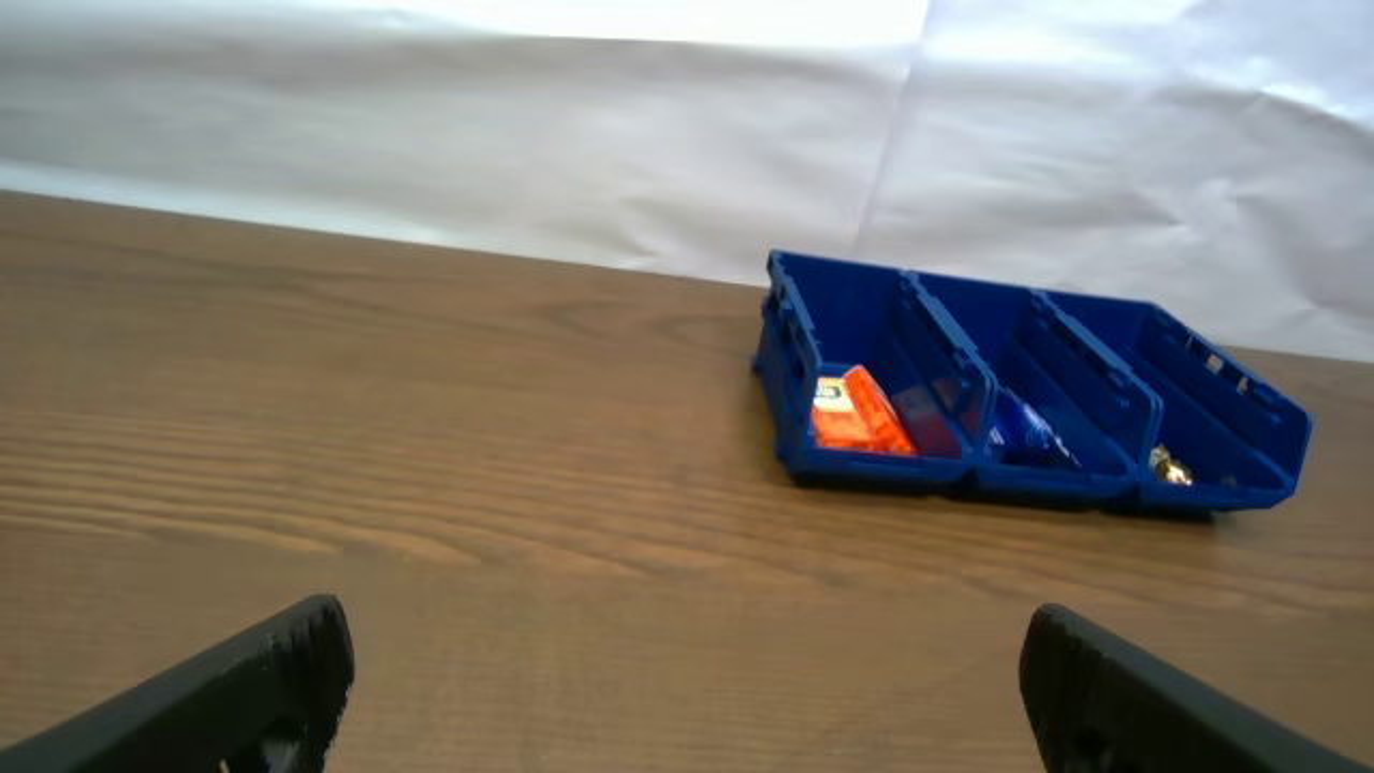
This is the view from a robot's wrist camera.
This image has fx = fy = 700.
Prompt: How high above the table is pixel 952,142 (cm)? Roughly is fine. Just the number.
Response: 15

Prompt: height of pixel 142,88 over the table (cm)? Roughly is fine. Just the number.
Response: 10

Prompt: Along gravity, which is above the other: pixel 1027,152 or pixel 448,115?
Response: pixel 1027,152

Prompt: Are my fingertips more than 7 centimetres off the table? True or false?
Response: true

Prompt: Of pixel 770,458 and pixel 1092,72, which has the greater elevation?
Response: pixel 1092,72

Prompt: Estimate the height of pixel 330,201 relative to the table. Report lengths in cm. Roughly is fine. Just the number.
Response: 3

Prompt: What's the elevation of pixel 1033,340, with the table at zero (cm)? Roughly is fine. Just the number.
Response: 6

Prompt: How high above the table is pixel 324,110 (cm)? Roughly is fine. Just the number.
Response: 10

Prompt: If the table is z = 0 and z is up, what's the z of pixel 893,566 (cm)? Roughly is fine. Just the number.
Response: 0

